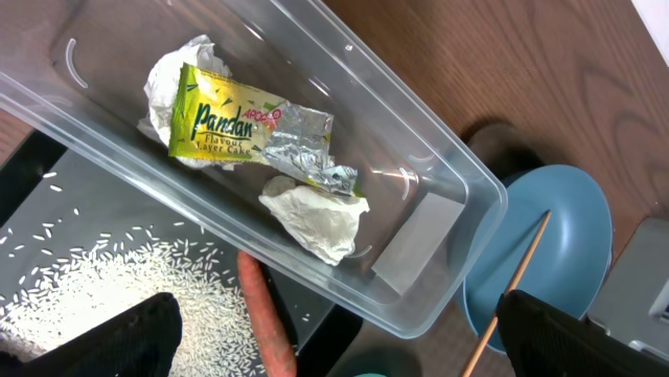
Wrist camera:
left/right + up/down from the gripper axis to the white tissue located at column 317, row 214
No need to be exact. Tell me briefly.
You'd move 1 cm to the left and 6 cm down.
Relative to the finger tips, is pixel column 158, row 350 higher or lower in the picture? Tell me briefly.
In the picture, pixel column 158, row 350 appears lower than the finger tips.
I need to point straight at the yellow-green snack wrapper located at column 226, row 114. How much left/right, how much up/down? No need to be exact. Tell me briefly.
7 cm to the left and 2 cm up.
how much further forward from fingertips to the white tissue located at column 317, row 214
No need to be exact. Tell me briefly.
Something like 16 cm.
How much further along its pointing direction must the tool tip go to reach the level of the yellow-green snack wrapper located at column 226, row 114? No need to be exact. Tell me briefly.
Estimated 15 cm.
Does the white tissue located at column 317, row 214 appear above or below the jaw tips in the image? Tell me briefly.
The white tissue located at column 317, row 214 appears above the jaw tips in the image.
